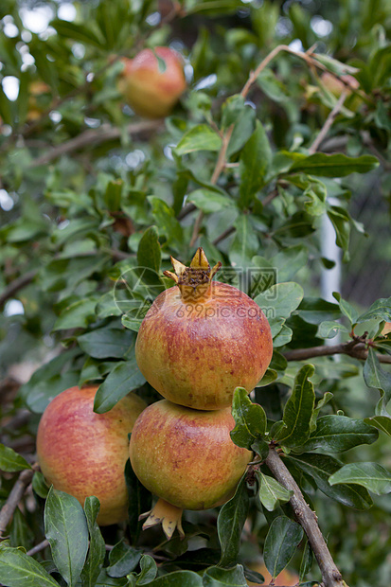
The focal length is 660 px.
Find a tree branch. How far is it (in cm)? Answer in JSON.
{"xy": [307, 522], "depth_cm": 38.3}
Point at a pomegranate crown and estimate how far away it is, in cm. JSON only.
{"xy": [193, 271], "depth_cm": 38.9}
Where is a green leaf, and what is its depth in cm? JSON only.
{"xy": [232, 524], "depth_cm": 40.3}
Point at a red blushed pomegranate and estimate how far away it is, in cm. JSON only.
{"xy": [202, 339], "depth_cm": 37.5}
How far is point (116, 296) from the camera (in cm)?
50.9
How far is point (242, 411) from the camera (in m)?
0.379
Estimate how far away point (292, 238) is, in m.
0.588
